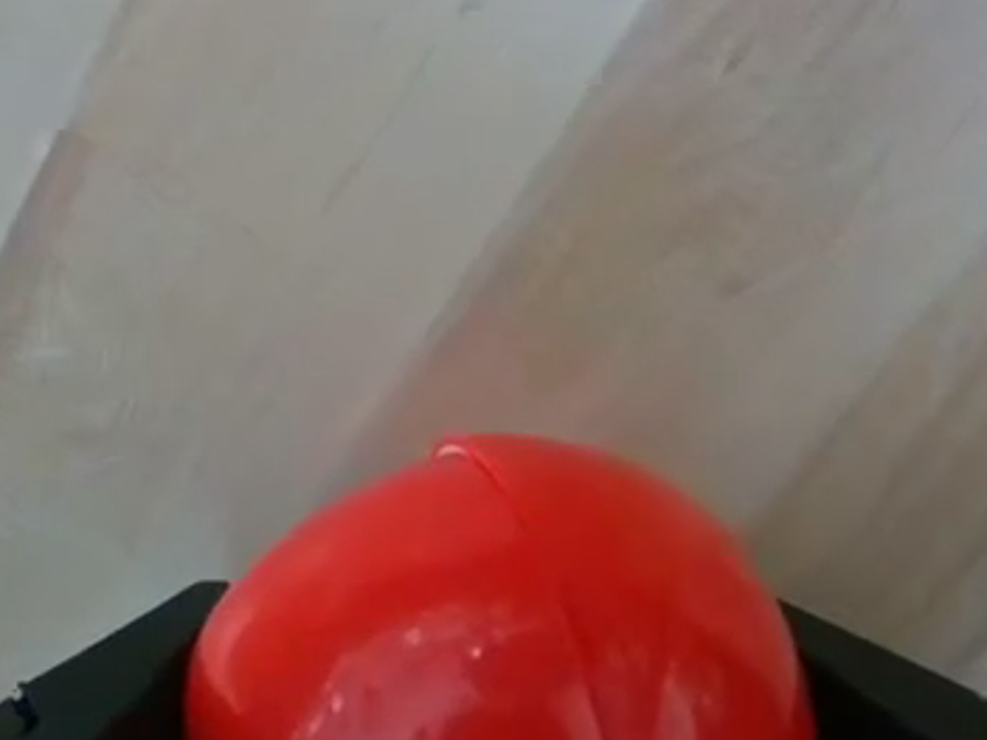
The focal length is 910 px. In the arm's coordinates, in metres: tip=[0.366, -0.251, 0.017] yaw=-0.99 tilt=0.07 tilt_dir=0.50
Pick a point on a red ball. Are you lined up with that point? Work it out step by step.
Red ball: pixel (504, 693)
Spot straight below the gripper: (469, 623)
Error right in the image ≈ -0.001 m
Error up in the image ≈ 0.014 m (as if seen from straight overhead; perspective puts the point's pixel below the landing spot)
Image right, in the arm's axes = (cos(yaw), sin(yaw)) = (cos(-0.99), sin(-0.99)) = (0.549, -0.836)
Image up, in the arm's axes = (-sin(yaw), cos(yaw)) = (0.836, 0.549)
Move = error right · image right + error up · image up = -0.001 · (0.549, -0.836) + 0.014 · (0.836, 0.549) = (0.011, 0.009) m
New position = tip + move = (0.366, -0.251) + (0.011, 0.009) = (0.377, -0.242) m
Length of the move = √(0.011² + 0.009²) = 0.014 m
Lined up (within 0.02 m)? 0.014 < 0.02, so yes
